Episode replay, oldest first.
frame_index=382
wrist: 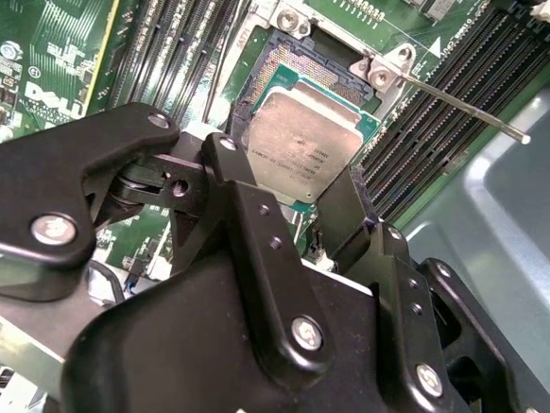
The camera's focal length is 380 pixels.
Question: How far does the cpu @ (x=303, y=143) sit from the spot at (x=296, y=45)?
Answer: 0.04 metres

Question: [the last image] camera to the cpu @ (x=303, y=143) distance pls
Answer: 0.15 metres

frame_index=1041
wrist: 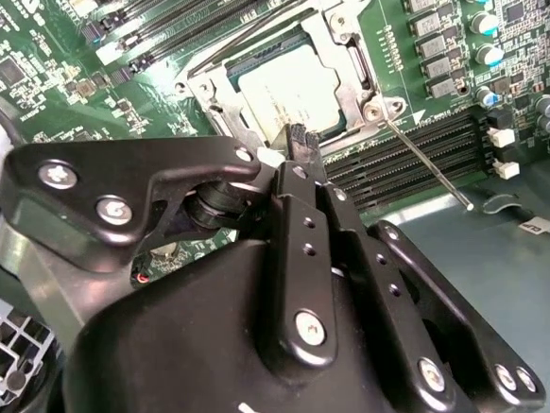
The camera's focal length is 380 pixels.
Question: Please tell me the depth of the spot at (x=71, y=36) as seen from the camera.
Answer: 0.17 metres

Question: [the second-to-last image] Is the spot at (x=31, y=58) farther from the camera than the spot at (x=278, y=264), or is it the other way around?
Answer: the spot at (x=31, y=58)

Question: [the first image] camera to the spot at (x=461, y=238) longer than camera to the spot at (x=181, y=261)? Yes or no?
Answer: yes

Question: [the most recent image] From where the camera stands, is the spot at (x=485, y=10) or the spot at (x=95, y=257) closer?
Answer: the spot at (x=95, y=257)

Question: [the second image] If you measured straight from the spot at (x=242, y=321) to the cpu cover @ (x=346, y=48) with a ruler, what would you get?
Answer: 0.14 metres

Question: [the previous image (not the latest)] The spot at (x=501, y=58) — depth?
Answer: 0.16 metres

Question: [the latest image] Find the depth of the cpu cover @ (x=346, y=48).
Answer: 0.17 metres

